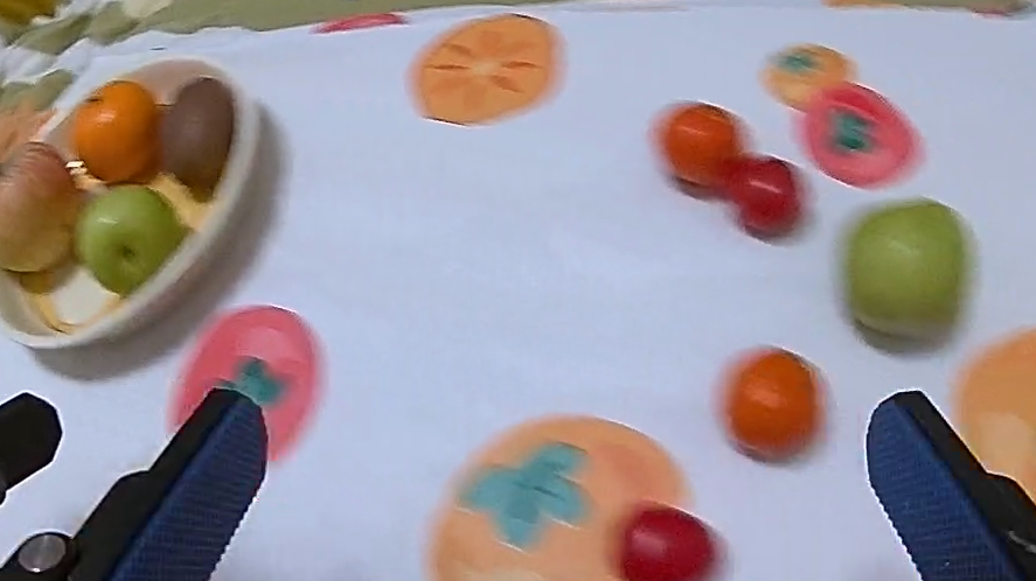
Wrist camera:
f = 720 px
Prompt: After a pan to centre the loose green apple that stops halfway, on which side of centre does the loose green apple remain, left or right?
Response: Right.

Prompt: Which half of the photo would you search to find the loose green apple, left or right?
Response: Right.

